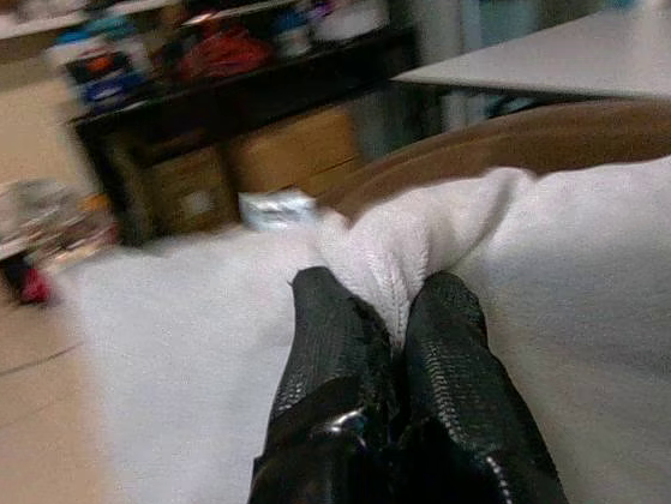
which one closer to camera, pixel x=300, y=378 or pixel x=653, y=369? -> Pixel x=300, y=378.
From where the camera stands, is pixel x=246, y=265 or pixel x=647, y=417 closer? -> Pixel x=647, y=417.
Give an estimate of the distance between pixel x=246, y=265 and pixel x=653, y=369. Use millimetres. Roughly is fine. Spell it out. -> Eighty-seven millimetres.
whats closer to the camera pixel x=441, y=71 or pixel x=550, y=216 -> Pixel x=550, y=216.
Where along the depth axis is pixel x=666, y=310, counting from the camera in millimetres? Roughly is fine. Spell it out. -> Eighty-eight millimetres.
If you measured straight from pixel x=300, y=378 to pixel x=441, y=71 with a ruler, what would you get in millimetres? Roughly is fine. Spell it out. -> Nine hundred fifty-six millimetres.
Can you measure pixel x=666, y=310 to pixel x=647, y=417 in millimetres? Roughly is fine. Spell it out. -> Twenty millimetres.
